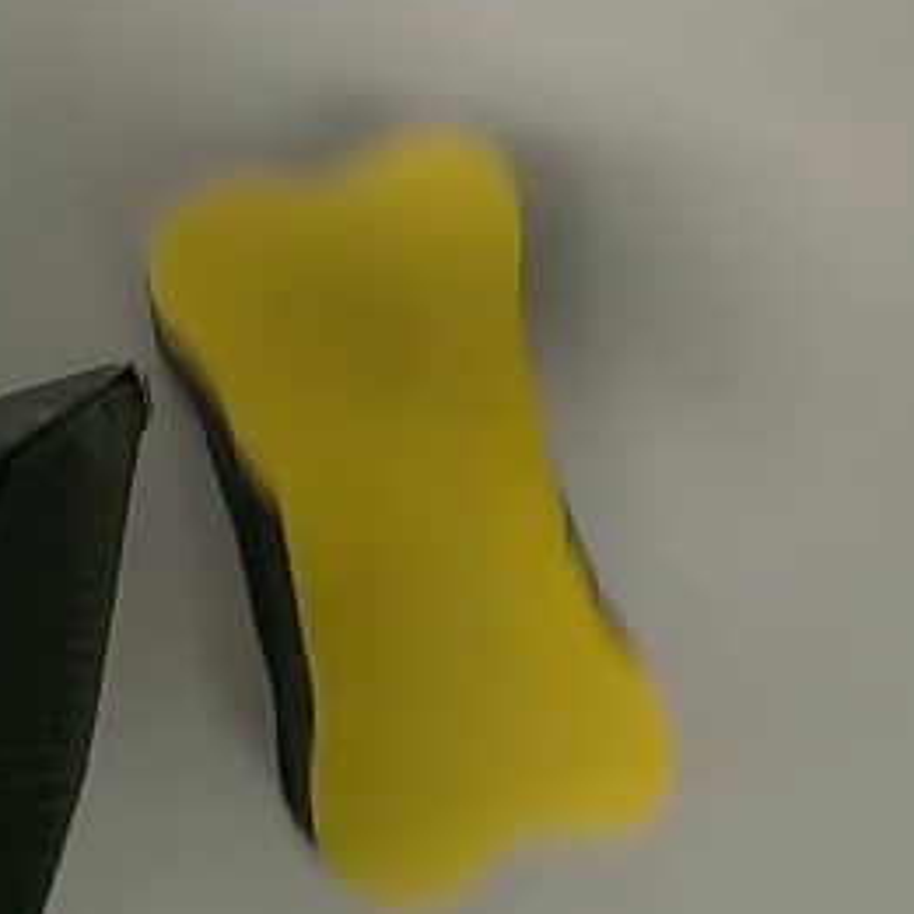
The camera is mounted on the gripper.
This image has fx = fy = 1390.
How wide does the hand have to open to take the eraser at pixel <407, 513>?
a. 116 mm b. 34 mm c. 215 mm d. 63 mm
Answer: b. 34 mm
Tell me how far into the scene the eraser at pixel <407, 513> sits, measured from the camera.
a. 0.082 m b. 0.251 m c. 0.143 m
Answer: c. 0.143 m
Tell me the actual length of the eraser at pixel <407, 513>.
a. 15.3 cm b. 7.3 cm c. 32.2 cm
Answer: b. 7.3 cm
